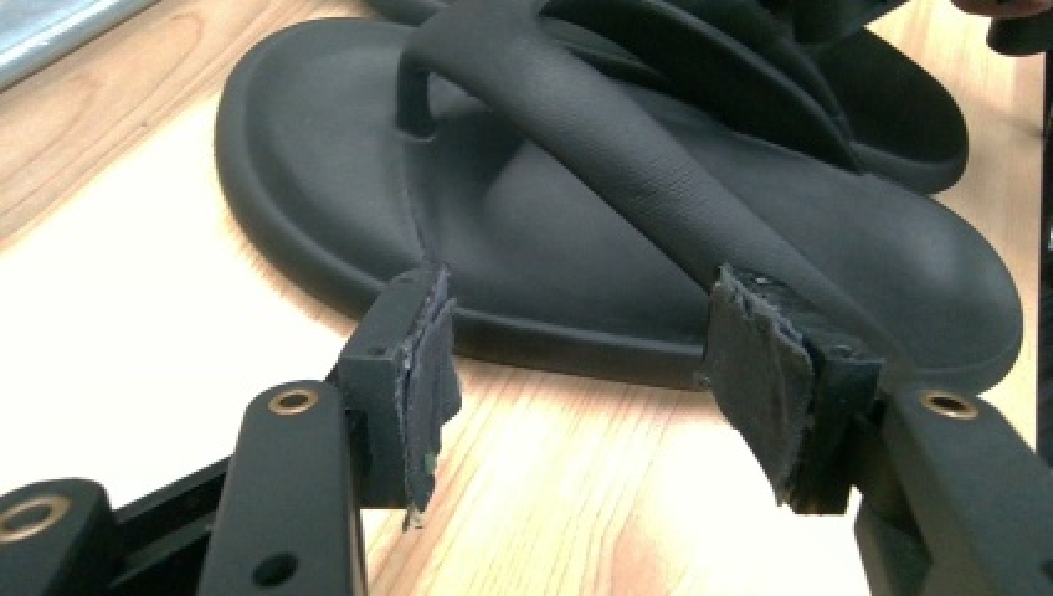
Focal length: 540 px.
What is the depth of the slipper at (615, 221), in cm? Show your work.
Actual size ≈ 26.6 cm
Edge pixels: (227, 83), (1011, 362)
Size in pixels = √((1011 - 227)² + (362 - 83)²) = 832 px
Distance from the camera = focal length × actual size / size in pixels = 540 × 26.6 / 832 = 17.3 cm
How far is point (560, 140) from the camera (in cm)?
11.6
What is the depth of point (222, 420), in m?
0.138
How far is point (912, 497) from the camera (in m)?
0.060
